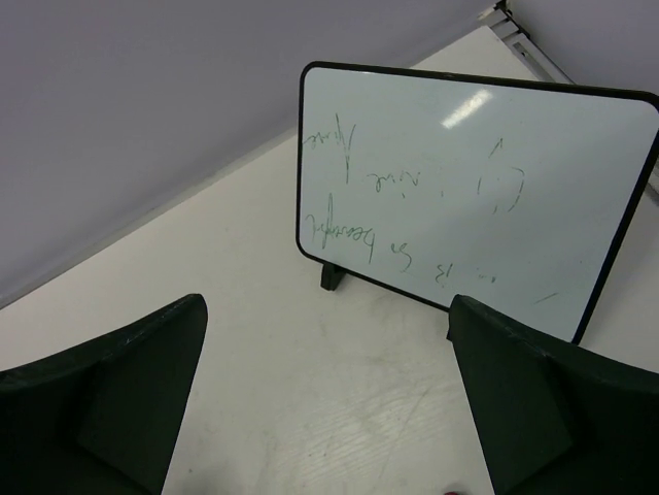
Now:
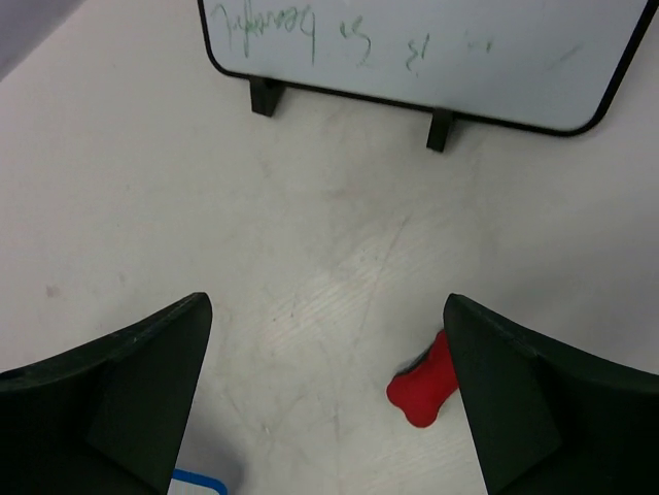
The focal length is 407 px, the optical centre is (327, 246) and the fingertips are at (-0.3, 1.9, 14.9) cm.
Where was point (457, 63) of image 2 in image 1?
[471, 285]
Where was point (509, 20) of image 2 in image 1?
[507, 267]
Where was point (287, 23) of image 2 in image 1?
[355, 235]
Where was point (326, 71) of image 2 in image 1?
[378, 270]
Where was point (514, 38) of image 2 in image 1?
[510, 278]
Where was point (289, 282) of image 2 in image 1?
[327, 425]
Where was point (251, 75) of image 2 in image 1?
[324, 260]
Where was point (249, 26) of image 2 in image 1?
[328, 231]
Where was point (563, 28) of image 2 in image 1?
[544, 279]
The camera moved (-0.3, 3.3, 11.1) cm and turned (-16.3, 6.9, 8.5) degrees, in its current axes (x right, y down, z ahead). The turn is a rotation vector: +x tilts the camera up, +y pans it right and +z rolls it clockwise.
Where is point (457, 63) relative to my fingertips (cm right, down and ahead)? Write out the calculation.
In image 1: (471, 285)
Lens distortion: small
Corrected for the turn = (471, 285) rotated by (16.3, -6.9, -8.5) degrees = (416, 151)
Shift in y = 151 − 63 = 88 px
Pixels from centre = 151 − 246 = -95 px
Depth = (focal length × move down − pixels from centre × move ahead) / shift = (407 × 3.3 − (-95) × 11.1) / 88 = (1343.1 − (-1054.5)) / 88 = 2397.6 / 88 = 27.2 cm
Right of the camera = (x − centre x) × depth / focal length = (457 − 327) × 27.2 / 407 = 8.7 cm
Down from the camera = (y − centre y) × depth / focal length = (63 − 246) × 27.2 / 407 = -12.2 cm
Offset = (right, down, depth) − fingertips = (8.7, -12.2, 27.2) − (-0.3, 1.9, 14.9) = (9.0, -14.1, 12.3) cm
Between the fingers? no
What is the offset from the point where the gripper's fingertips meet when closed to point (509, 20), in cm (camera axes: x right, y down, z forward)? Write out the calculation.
In image 1: (507, 267)
Lens distortion: small
Corrected for the turn = (507, 267) rotated by (16.3, -6.9, -8.5) degrees = (449, 128)
Shift in y = 128 − 20 = 108 px
Pixels from centre = 128 − 246 = -118 px
Depth = (focal length × move down − pixels from centre × move ahead) / shift = (407 × 3.3 − (-118) × 11.1) / 108 = (1343.1 − (-1309.8)) / 108 = 2652.9 / 108 = 24.6 cm
Right of the camera ≈ 11.1 cm
Down from the camera ≈ -13.9 cm
Offset = (right, down, depth) − fingertips = (11.1, -13.9, 24.6) − (-0.3, 1.9, 14.9) = (11.4, -15.8, 9.7) cm
Between the fingers? no
